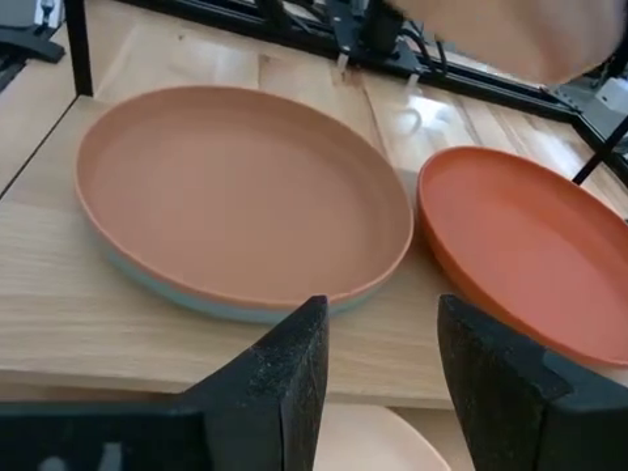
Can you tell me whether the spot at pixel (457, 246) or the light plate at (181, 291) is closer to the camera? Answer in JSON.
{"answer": "light plate at (181, 291)"}

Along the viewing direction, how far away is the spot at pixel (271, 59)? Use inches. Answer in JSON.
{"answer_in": 20.3}

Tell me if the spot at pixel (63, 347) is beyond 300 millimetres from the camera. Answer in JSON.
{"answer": false}

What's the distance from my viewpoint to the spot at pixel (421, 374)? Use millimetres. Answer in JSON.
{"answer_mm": 210}

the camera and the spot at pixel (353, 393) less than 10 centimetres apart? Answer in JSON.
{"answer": false}

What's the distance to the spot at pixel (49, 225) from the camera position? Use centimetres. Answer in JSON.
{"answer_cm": 21.7}

